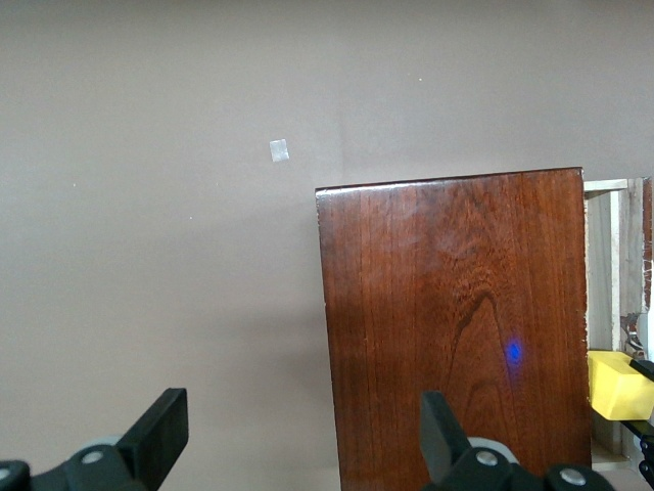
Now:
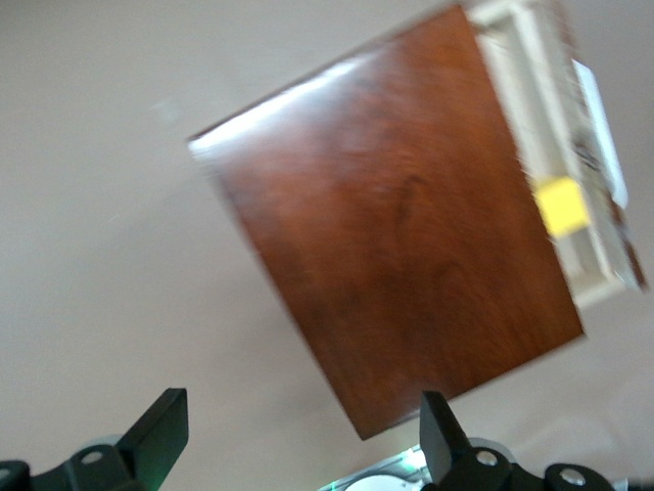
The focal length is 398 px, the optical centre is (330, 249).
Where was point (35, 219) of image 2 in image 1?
[124, 192]
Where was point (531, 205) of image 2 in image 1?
[582, 361]
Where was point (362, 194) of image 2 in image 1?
[437, 291]
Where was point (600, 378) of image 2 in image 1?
out of view
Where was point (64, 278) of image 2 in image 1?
[122, 252]
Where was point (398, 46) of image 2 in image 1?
[510, 182]
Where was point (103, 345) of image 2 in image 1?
[125, 325]
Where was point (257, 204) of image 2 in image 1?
[345, 263]
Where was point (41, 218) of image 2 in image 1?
[129, 193]
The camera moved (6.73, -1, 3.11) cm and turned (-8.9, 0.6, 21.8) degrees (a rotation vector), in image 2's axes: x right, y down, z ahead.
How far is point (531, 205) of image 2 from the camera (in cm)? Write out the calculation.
In image 1: (582, 361)
Lens distortion: small
With the camera's turn undone = (582, 361) rotated by (8.9, -0.6, -21.8) degrees = (585, 200)
Shift in x = 585 - 531 = 54 px
Pixels from centre = 585 - 330 = 255 px
Depth = (focal length * move right - pixels from centre * move ahead) / shift = (398 * 6.73 - 255 * 3.11) / 54 = (2678.54 - 793.05) / 54 = 1885.49 / 54 = 34.9 cm
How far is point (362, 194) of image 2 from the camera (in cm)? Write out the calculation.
In image 1: (437, 291)
Lens distortion: small
With the camera's turn undone = (437, 291) rotated by (8.9, -0.6, -21.8) degrees = (429, 188)
Shift in x = 429 - 362 = 67 px
Pixels from centre = 429 - 330 = 99 px
Depth = (focal length * move right - pixels from centre * move ahead) / shift = (398 * 6.73 - 99 * 3.11) / 67 = (2678.54 - 307.89) / 67 = 2370.65 / 67 = 35.4 cm
